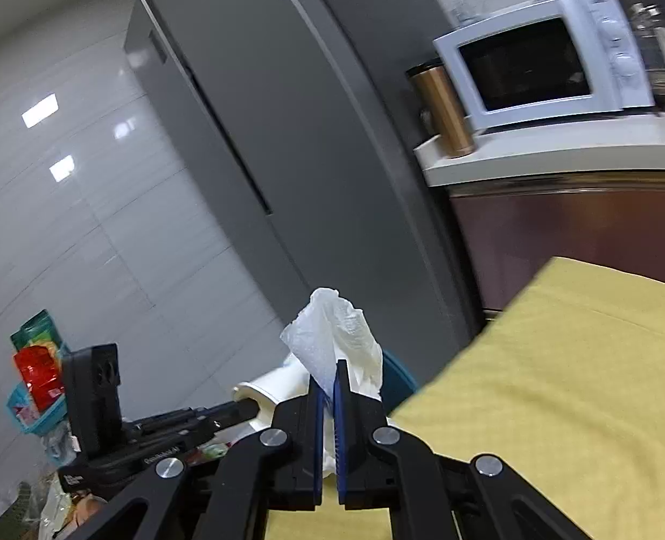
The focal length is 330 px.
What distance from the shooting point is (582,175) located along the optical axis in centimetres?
40.7

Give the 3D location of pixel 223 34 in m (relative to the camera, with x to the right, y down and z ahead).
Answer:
(-0.253, -0.573, 0.615)

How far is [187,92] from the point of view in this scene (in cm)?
87.1

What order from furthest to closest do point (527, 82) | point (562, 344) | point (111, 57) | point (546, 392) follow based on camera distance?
point (111, 57)
point (527, 82)
point (562, 344)
point (546, 392)

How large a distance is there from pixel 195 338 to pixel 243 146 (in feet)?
2.741

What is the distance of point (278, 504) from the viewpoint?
0.065 meters

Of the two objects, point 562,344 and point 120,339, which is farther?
point 120,339

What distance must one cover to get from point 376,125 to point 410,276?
333 mm

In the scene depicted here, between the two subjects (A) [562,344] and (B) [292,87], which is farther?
(B) [292,87]

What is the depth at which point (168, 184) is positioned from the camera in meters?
1.203

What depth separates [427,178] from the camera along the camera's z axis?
0.637 m

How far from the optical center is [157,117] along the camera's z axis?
1141mm

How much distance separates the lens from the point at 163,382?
3.950ft

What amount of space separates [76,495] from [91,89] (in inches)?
58.34

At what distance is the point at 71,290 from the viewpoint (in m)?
0.978

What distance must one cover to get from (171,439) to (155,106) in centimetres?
134.5

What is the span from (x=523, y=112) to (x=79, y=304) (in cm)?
152.5

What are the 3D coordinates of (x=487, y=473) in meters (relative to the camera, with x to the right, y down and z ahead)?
(0.037, 0.047, 0.061)

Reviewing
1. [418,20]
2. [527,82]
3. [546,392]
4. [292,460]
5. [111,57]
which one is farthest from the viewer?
[111,57]

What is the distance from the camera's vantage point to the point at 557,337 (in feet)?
0.821

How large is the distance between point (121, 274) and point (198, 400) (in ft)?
2.099

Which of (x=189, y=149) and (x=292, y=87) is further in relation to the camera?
(x=189, y=149)

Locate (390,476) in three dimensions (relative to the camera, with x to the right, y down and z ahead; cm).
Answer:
(1.4, 4.9, 6.8)
